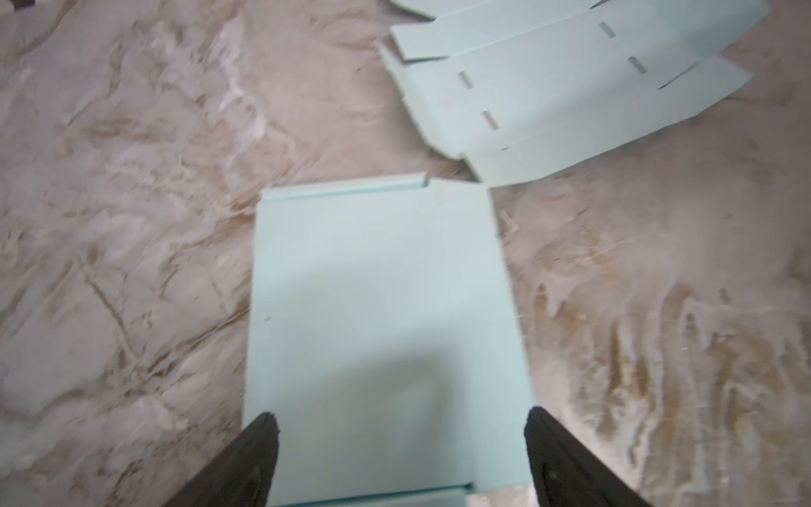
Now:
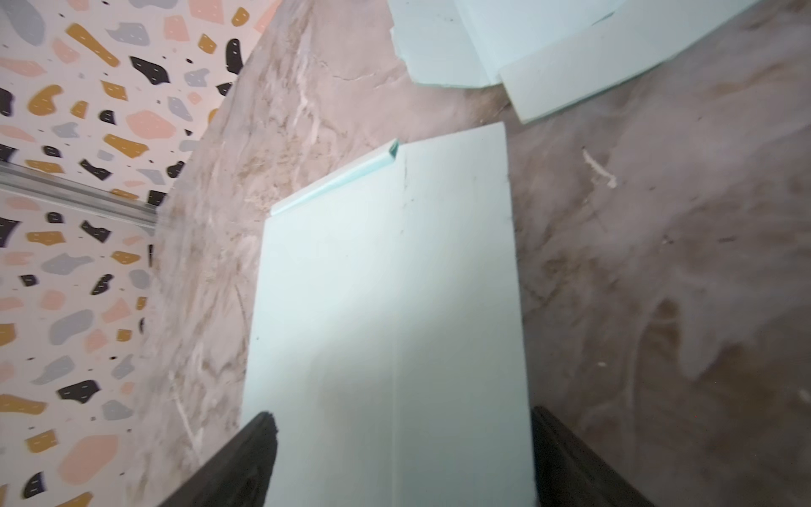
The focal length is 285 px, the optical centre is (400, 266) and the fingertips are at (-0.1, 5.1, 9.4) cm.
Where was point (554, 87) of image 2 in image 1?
[500, 174]
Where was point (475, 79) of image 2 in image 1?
[448, 151]
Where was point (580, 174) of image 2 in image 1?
[499, 221]
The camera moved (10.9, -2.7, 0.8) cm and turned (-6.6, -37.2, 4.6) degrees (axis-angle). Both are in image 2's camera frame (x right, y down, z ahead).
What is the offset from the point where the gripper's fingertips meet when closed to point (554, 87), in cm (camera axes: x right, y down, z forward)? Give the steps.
Match in image 1: (500, 174)
Lens distortion: small
Without the rotation = (500, 174) rotated by (6.6, 37.2, -4.6) degrees = (835, 25)
Disparity in x = 835 - 554 = 281 px
Pixels from centre = 835 - 400 = 435 px
Depth = (focal length * move right - pixels from centre * move ahead) / disparity = (285 * 10.9 - 435 * 0.8) / 281 = (3106.5 - 348) / 281 = 2758.5 / 281 = 9.8 cm
Right of the camera ~ 5.3 cm
Down from the camera ~ -5.8 cm
From the fingertips = (right, down, depth) - fingertips = (5.3, -5.8, 9.8) - (-0.1, 5.1, 9.4) = (5.4, -10.9, 0.4) cm
Between the fingers? no
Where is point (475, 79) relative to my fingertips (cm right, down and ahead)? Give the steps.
Match in image 1: (448, 151)
Lens distortion: small
Without the rotation = (448, 151) rotated by (6.6, 37.2, -4.6) degrees = (699, 32)
Disparity in x = 699 - 475 = 224 px
Pixels from centre = 699 - 400 = 299 px
Depth = (focal length * move right - pixels from centre * move ahead) / disparity = (285 * 10.9 - 299 * 0.8) / 224 = (3106.5 - 239.2) / 224 = 2867.3 / 224 = 12.8 cm
Right of the camera ~ 3.4 cm
Down from the camera ~ -7.9 cm
From the fingertips = (right, down, depth) - fingertips = (3.4, -7.9, 12.8) - (-0.1, 5.1, 9.4) = (3.5, -13.0, 3.4) cm
Between the fingers? no
